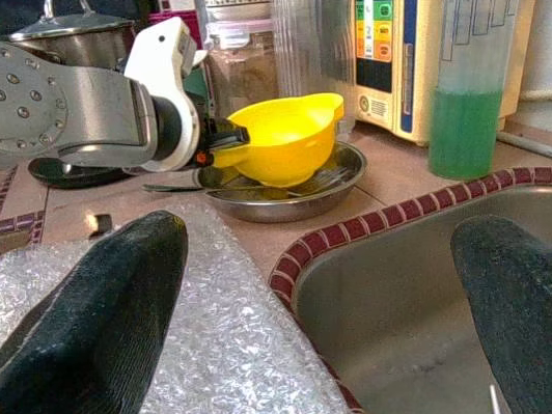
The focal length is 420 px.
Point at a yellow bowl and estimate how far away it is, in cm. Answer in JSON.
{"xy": [292, 130], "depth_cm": 41.7}
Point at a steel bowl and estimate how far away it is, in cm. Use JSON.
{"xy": [257, 205], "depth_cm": 33.5}
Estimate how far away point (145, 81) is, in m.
0.303
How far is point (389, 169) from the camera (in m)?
0.427
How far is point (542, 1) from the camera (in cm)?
45.0
